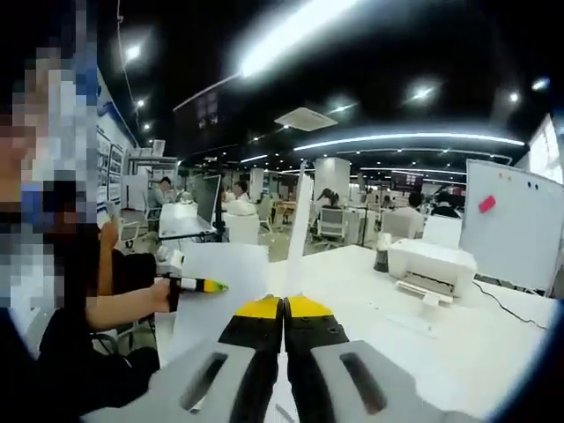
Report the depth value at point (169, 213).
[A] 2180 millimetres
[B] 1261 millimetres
[A] 2180 millimetres
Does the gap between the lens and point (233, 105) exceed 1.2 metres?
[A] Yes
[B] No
[B] No
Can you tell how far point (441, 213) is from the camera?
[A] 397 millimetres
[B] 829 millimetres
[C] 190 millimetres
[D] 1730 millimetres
[D] 1730 millimetres
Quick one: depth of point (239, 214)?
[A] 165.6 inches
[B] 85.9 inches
[B] 85.9 inches
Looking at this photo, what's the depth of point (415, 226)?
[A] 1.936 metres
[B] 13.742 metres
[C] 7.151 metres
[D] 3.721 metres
[A] 1.936 metres
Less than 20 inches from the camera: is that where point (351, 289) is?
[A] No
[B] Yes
[A] No
